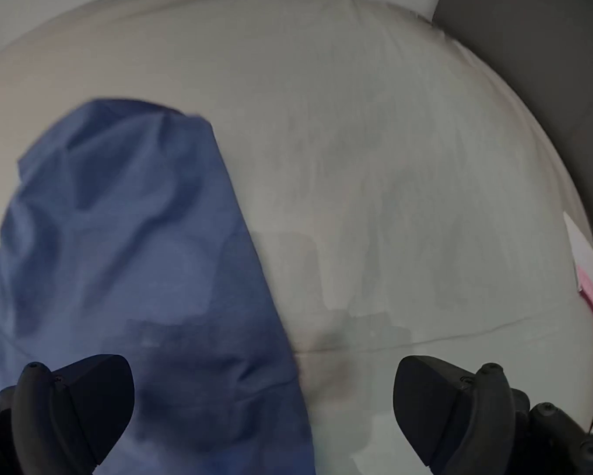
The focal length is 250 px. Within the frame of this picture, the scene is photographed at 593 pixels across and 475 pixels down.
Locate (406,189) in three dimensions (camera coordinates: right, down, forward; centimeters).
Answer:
(8.5, -3.6, 17.9)

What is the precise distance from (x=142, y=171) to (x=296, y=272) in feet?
0.373

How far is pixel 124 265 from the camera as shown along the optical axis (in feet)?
0.372

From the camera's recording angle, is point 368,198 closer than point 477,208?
Yes

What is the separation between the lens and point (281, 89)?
20.6 cm

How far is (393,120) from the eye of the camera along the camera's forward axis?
0.710 ft

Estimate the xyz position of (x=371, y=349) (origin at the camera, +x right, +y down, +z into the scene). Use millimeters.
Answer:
(43, 61, 125)

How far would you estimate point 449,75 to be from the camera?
33.4cm

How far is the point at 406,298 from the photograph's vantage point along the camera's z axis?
5.59 inches

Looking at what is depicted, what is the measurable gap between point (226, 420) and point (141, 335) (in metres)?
0.060

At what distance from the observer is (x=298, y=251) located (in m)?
0.141

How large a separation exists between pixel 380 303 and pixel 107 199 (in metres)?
0.179

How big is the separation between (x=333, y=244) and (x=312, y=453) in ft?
0.386

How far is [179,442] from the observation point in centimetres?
8.4

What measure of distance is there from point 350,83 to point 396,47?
23.5cm

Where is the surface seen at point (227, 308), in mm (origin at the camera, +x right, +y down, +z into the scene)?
(-34, 36, 118)

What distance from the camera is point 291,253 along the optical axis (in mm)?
140

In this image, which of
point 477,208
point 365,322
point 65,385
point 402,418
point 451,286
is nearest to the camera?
point 65,385

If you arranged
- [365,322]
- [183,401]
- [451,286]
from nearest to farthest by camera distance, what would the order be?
[183,401] < [365,322] < [451,286]

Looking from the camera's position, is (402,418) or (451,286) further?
(451,286)

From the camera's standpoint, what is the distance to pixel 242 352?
0.361 feet

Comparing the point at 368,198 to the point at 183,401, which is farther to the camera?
the point at 368,198

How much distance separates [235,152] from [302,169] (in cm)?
4.8
